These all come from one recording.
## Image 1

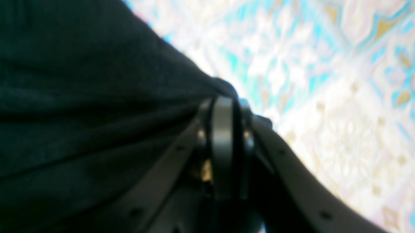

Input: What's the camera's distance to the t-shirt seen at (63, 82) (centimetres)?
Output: 14.5 centimeters
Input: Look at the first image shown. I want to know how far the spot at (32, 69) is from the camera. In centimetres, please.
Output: 14.5 centimeters
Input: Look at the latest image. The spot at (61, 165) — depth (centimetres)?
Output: 13.8 centimeters
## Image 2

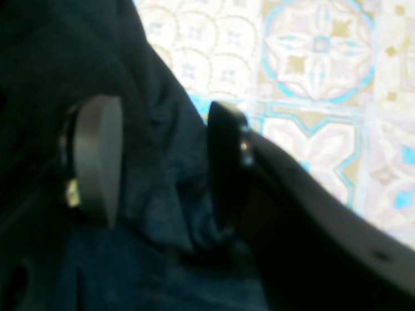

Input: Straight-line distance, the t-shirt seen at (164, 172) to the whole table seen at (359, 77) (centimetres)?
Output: 15.8 centimeters
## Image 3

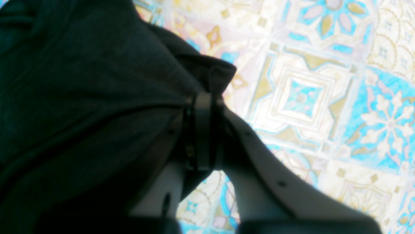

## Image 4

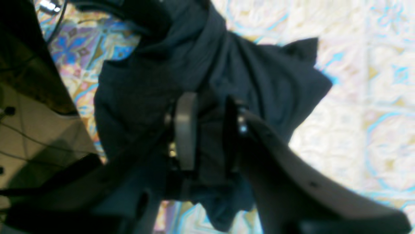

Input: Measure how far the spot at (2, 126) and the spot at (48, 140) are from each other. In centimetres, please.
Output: 34.6 centimeters
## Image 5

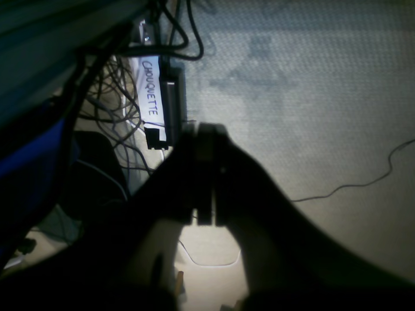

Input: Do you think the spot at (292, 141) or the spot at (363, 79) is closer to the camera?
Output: the spot at (363, 79)
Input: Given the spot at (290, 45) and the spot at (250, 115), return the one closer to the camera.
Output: the spot at (290, 45)
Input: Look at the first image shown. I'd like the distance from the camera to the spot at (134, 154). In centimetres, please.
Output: 13.8 centimeters
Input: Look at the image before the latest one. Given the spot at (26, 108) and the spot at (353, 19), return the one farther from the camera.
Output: the spot at (26, 108)
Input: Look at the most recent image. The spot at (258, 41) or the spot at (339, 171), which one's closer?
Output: the spot at (258, 41)
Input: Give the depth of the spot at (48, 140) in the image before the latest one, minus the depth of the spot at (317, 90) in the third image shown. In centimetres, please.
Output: 84.7 centimeters
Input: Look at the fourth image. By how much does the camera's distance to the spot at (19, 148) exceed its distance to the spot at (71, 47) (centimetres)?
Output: 75.3 centimeters
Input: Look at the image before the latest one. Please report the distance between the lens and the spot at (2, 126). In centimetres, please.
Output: 105.1 centimeters
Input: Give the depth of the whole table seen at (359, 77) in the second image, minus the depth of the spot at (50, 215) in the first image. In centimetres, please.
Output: 10.8 centimeters
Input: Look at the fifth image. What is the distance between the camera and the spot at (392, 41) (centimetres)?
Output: 32.1 centimeters
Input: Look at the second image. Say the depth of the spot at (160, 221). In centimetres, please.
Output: 19.4 centimeters
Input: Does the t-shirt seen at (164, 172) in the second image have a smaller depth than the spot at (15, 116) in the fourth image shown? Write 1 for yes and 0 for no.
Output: 1
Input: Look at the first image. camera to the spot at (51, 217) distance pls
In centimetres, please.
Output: 13.1 centimeters
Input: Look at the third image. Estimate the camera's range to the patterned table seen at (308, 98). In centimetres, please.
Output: 15.8 centimeters
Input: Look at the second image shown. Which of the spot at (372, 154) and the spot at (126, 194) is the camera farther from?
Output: the spot at (372, 154)
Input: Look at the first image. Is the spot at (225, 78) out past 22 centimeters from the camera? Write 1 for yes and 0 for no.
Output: 0
